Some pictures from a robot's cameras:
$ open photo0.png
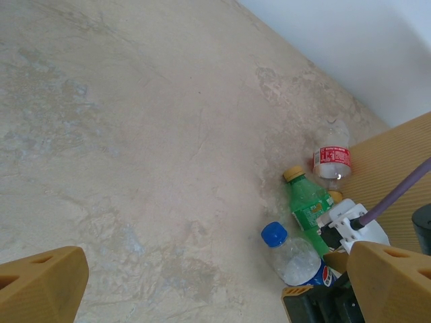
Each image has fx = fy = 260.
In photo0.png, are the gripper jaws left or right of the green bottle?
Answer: left
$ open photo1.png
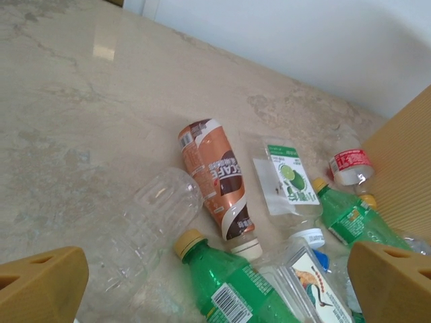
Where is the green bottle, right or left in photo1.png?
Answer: right
